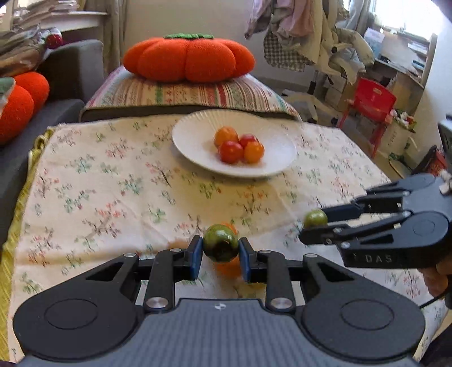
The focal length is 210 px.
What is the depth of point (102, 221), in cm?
23.6
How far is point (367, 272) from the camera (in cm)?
22.7
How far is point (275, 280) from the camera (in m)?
0.08
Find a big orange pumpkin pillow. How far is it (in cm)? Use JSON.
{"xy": [175, 58], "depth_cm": 39.5}
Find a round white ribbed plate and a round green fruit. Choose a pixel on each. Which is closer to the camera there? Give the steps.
Round white ribbed plate: pixel (193, 133), depth ≈ 36.3 cm
Round green fruit: pixel (220, 242), depth ≈ 14.0 cm
Depths: 14.0 < 36.3
Closer: round green fruit
